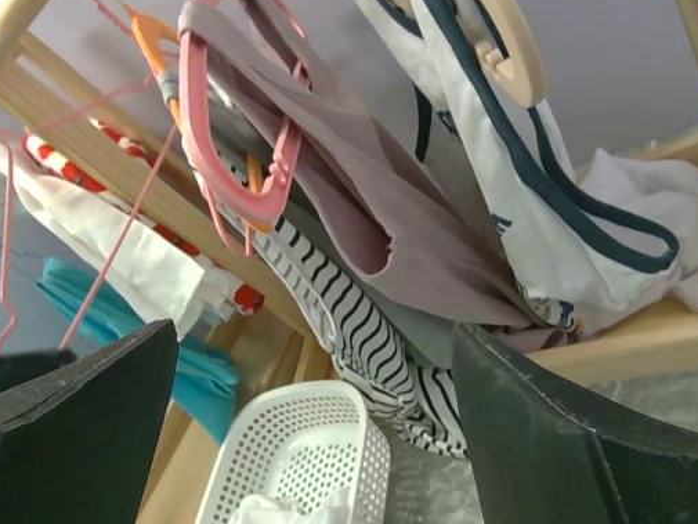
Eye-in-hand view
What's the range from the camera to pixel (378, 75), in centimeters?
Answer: I'd estimate 67.8 cm.
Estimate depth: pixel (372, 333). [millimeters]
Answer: Looks like 493 mm.
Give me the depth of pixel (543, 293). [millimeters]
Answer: Depth: 435 mm.
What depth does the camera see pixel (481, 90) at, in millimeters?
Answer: About 315 mm.
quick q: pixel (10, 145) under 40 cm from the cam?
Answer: No.
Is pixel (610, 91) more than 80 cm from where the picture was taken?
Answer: No.
